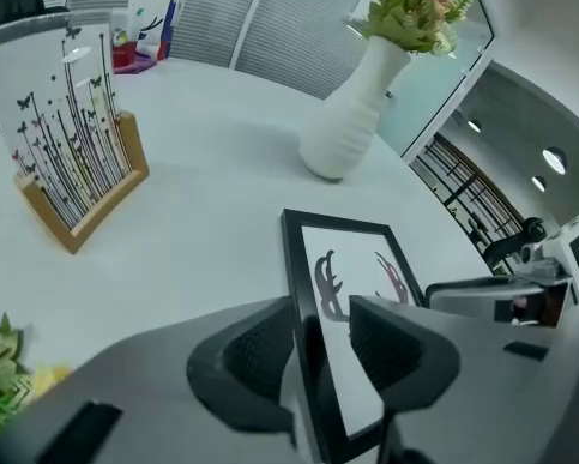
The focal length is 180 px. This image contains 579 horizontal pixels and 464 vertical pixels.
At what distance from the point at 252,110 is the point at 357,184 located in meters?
0.265

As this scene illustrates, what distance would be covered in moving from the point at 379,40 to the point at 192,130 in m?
0.268

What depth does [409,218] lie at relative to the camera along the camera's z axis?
29.0 centimetres

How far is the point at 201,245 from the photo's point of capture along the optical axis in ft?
0.470

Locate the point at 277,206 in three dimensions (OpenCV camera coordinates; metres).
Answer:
(-0.013, -0.027, 0.197)

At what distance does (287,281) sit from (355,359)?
80 millimetres

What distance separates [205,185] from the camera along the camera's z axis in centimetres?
17.9

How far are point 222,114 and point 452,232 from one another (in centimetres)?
57.7

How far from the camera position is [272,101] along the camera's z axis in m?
0.408

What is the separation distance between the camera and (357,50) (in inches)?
31.16

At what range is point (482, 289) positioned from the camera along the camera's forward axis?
0.099 metres

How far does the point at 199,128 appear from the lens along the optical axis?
0.231 meters

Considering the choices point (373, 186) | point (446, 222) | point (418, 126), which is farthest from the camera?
point (418, 126)

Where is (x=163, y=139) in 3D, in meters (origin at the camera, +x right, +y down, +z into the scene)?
(-0.165, -0.109, 0.194)

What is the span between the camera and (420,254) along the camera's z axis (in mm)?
236

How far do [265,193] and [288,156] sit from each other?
0.100 metres

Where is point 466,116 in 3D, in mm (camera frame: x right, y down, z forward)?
(4296, -2745, 2539)

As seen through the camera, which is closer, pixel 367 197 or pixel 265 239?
pixel 265 239

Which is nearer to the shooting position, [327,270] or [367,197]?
[327,270]

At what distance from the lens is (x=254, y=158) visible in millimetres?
233

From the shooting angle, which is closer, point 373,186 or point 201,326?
point 201,326

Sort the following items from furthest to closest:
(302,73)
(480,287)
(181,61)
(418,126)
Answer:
(418,126) → (302,73) → (181,61) → (480,287)

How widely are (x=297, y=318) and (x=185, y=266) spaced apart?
0.089 meters
